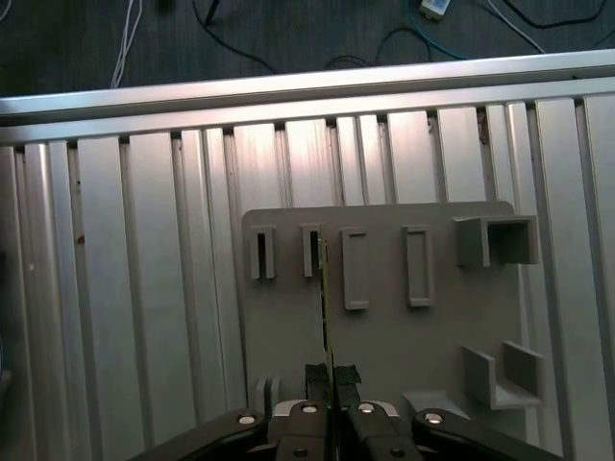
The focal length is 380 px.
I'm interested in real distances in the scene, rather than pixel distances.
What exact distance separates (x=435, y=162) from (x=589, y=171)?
0.410 ft

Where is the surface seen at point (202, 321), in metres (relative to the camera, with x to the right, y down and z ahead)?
(-0.078, 0.064, 0.287)

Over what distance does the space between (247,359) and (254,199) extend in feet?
0.394

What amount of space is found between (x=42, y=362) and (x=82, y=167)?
0.492 feet

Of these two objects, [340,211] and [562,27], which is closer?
[340,211]

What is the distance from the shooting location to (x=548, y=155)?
0.298 metres

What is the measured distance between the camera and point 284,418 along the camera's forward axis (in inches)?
4.22

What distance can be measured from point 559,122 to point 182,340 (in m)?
0.339

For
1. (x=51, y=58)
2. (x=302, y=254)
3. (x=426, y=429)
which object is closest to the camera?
(x=426, y=429)

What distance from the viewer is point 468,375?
0.909 ft

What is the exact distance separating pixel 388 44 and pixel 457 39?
216 millimetres

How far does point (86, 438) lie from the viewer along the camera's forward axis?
0.922ft

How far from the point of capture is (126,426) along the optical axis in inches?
11.10

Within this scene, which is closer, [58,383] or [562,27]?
[58,383]

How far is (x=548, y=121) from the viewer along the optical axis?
29.8cm

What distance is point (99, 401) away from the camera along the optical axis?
282 mm

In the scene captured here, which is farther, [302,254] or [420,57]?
[420,57]

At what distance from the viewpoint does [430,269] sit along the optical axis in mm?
274

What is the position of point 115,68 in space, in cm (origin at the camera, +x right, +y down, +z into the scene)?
(-57.1, -50.3, 113.1)

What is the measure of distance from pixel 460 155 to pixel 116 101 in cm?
26.8

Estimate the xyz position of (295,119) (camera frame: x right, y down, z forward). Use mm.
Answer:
(-8, -91, 296)

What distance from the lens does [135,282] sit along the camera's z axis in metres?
0.288

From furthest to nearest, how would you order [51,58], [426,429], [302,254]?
[51,58] → [302,254] → [426,429]
